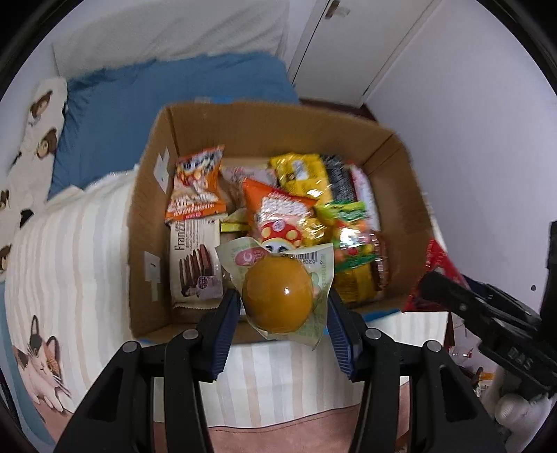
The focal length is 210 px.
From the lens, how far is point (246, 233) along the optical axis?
258 mm

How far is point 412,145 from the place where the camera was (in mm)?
1417

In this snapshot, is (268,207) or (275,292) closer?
(275,292)

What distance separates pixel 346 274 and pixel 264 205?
130mm

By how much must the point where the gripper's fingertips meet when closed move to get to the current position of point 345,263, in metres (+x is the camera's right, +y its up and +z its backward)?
(0.076, 0.003, -0.121)

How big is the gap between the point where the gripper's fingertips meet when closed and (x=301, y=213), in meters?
0.129

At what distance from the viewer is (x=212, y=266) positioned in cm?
22.3

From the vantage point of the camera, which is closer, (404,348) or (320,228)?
(404,348)

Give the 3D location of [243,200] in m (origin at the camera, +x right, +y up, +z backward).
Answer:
(-0.048, 0.044, -0.251)

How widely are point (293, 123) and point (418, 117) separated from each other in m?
1.658

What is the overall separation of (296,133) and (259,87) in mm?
817

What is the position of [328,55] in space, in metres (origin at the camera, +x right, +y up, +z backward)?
(0.340, 1.373, -1.163)

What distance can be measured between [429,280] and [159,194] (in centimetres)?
27.6

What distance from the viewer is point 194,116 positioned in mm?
219

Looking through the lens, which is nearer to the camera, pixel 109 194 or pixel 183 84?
pixel 109 194

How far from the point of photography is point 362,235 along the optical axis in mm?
259

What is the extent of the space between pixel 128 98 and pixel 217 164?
3.210ft

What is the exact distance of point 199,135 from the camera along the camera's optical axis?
25.1 centimetres

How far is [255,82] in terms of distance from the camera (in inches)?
33.55

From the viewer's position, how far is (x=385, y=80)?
4.512 ft

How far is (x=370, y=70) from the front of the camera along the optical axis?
51.95 inches

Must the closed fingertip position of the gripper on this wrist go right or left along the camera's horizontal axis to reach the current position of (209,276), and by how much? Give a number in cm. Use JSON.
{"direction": "left", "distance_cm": 8.0}

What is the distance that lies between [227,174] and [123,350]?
249 millimetres

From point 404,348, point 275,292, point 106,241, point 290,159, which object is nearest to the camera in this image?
point 404,348

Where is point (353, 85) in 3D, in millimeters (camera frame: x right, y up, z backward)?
(624, 1353, -1489)

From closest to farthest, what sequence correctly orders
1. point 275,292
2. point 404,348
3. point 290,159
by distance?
point 404,348 → point 275,292 → point 290,159

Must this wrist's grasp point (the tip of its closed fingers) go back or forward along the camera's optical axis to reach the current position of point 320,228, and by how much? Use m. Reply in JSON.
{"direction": "forward", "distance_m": 0.128}
